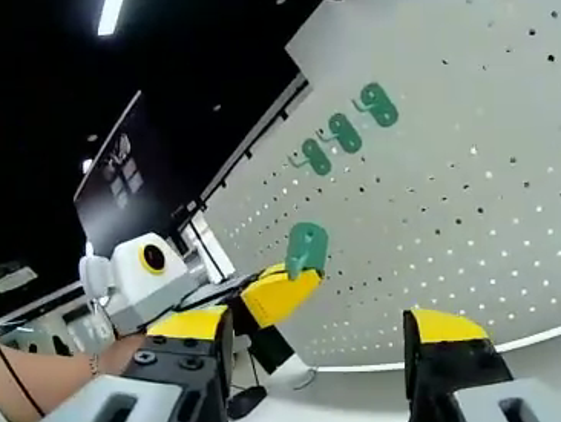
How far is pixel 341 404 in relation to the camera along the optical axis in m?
0.424

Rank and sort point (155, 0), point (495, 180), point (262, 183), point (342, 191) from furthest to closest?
point (155, 0) > point (262, 183) > point (342, 191) > point (495, 180)

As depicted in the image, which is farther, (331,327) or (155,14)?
(155,14)

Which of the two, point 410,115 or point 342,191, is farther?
point 342,191

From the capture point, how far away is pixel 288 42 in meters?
2.963

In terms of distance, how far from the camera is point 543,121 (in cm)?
18.9

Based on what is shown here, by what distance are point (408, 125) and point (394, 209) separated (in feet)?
0.300

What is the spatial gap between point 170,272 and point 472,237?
0.910ft

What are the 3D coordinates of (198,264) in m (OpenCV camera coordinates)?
(-0.230, 0.155, 0.887)

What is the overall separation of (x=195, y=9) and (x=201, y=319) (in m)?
2.824

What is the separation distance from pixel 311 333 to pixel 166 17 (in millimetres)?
2637

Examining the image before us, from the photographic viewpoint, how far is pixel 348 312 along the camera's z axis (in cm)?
44.0

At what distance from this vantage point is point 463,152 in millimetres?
250

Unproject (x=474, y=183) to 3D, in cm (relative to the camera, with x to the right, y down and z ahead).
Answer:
(17.3, -2.0, 25.4)

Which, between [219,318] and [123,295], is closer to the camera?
[219,318]

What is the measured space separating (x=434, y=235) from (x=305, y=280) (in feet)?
0.574

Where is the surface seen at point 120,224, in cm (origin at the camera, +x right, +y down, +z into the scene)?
(-50.0, 5.9, 92.8)

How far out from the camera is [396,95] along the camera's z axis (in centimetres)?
27.2

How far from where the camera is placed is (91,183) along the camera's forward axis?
38.39 inches

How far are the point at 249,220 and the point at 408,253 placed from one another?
0.855 feet

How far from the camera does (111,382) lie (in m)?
0.059

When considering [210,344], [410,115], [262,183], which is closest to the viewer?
[210,344]

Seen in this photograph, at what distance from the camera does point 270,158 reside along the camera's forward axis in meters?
0.421
